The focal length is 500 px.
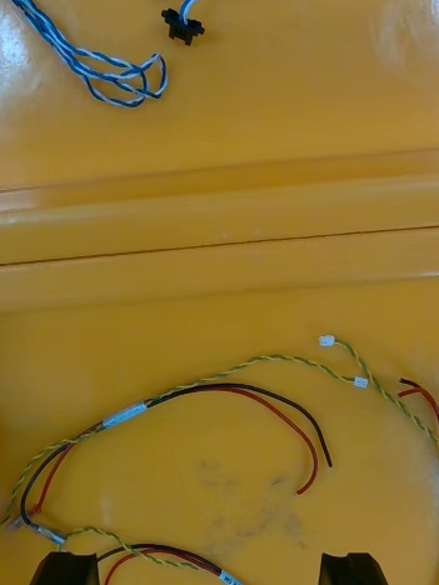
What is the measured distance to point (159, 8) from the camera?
0.186m

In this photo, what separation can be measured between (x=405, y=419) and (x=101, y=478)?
0.150m

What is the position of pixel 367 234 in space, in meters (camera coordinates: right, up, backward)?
(0.042, 0.016, -0.143)

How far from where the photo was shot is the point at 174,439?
23.3 centimetres

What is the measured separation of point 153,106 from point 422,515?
230 millimetres

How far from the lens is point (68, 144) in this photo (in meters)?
0.199

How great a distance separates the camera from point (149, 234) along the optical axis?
0.474 ft

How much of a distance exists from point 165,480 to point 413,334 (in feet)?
0.449

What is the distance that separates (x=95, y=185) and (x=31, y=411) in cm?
11.1

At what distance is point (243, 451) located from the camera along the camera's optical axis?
0.769ft

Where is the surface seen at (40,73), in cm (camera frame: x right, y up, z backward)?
(-6.8, 8.4, -19.2)

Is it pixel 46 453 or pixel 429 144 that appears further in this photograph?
pixel 46 453

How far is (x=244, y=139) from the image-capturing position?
0.649 ft

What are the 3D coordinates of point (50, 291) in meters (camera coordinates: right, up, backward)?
(-0.051, 0.000, -0.149)

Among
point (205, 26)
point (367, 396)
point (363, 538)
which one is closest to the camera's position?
point (205, 26)

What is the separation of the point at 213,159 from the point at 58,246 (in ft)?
0.264

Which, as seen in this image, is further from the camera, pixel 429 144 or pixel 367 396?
pixel 367 396

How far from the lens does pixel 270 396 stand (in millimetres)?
227

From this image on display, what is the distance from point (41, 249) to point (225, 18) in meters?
0.111

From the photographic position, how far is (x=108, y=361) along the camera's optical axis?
8.80 inches

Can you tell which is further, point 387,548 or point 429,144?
point 387,548

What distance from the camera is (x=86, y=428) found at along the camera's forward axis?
0.232 metres

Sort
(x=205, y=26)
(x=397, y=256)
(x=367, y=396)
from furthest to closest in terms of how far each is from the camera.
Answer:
(x=367, y=396) → (x=205, y=26) → (x=397, y=256)
